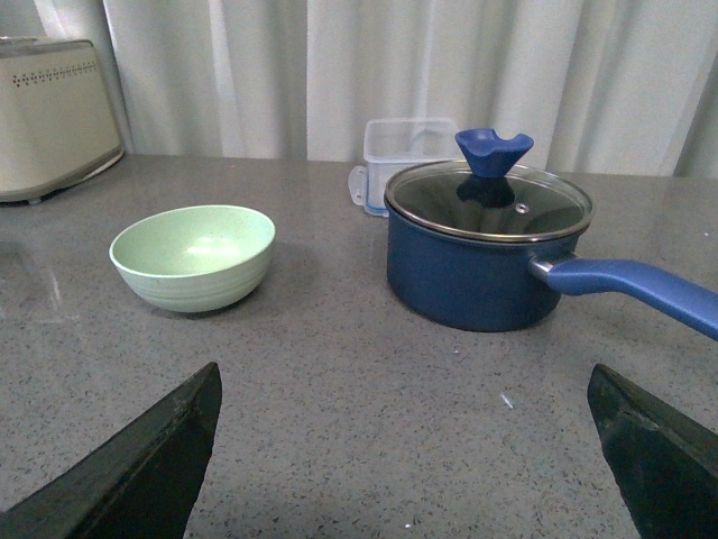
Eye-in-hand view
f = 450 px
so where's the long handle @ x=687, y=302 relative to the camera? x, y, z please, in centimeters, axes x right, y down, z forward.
(17.2, 1.5, 23.2)

